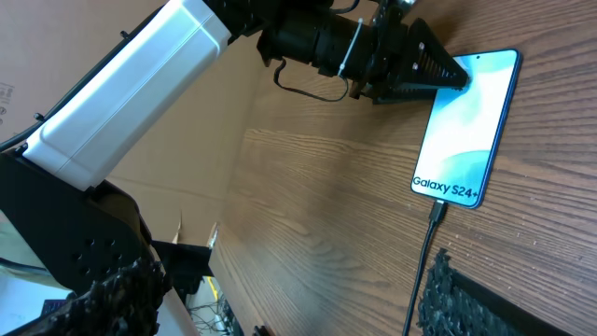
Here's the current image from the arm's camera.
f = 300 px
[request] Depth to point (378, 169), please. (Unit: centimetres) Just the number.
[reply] 41.4
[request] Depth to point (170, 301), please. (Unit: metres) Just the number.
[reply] 0.306
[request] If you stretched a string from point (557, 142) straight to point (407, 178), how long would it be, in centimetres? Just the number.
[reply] 14.9
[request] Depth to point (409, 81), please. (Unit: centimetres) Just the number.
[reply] 29.4
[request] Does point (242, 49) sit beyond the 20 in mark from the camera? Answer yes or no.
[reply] Yes.
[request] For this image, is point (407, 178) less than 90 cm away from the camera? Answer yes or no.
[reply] Yes.
